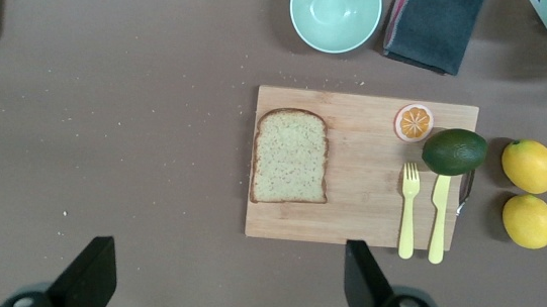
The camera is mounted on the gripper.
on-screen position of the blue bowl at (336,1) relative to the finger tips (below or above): above
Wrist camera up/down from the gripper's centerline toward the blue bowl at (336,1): up
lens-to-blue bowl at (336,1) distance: 541 millimeters
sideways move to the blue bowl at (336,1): right by 121 millimeters
